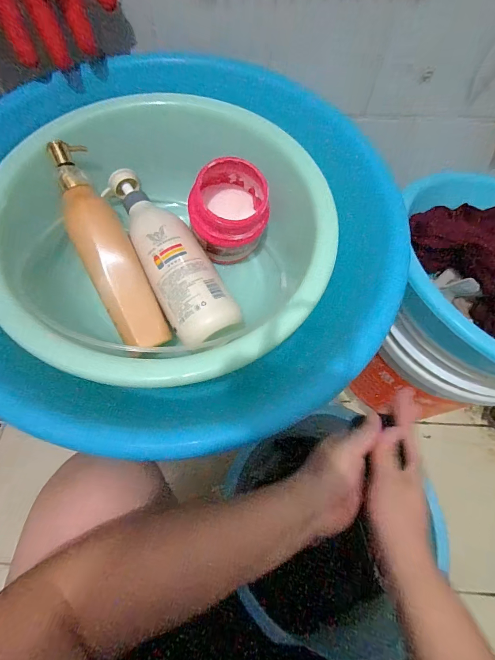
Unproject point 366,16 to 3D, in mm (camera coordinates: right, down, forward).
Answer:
(144, -382, 389)

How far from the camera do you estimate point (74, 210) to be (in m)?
0.331

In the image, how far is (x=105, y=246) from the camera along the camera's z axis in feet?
1.107

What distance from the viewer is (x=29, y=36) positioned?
1.057 ft

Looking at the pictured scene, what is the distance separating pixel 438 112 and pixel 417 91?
0.050 m

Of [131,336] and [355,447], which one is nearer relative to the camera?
[355,447]

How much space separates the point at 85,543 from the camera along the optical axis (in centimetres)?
25.4

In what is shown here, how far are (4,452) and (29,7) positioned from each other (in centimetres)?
73.7

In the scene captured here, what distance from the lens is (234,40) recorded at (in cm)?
40.1

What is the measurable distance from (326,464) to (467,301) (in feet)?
1.187

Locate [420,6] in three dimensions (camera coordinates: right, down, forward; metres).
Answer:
(0.205, -0.386, 0.383)

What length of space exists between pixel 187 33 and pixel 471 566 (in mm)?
1073

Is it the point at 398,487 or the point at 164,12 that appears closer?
the point at 398,487

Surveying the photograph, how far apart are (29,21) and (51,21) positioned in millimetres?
21

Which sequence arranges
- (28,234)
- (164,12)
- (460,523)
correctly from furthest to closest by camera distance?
(460,523) → (164,12) → (28,234)

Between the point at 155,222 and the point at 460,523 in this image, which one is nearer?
the point at 155,222

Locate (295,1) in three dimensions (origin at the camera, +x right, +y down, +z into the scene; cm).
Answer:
(5.6, -39.1, 37.7)

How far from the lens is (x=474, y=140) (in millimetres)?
519

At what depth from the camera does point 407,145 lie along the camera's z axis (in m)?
0.522

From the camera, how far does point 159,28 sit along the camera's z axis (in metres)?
0.385

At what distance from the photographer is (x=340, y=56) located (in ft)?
1.384

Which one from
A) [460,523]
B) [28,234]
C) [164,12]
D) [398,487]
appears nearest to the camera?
[398,487]

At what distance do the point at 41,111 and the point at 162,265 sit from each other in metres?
0.226
